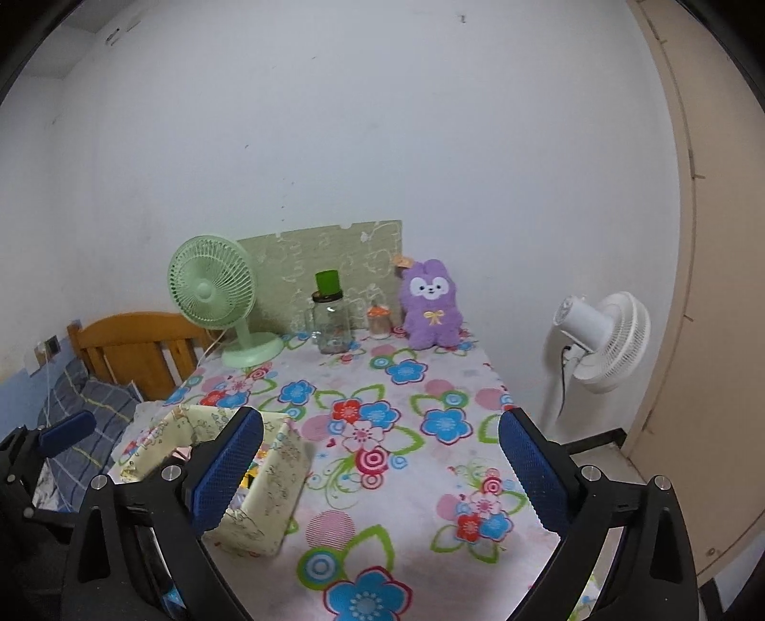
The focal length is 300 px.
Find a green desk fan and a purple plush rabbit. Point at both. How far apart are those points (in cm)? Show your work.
Green desk fan: at (211, 277), depth ≈ 52.0 cm
Purple plush rabbit: at (429, 292), depth ≈ 66.3 cm
Gap in the image plane ≈ 45.3 cm
Depth gap = 66.3 - 52.0 = 14.3 cm
Total distance = √(gap in the image plane² + depth gap²) = √(45.3² + 14.3²) = 47.5 cm
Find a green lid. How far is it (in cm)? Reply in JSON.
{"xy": [328, 281], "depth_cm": 62.5}
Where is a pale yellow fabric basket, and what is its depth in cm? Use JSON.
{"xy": [256, 527], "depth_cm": 21.0}
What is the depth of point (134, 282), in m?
0.74
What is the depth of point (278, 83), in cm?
53.3
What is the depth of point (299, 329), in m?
0.81
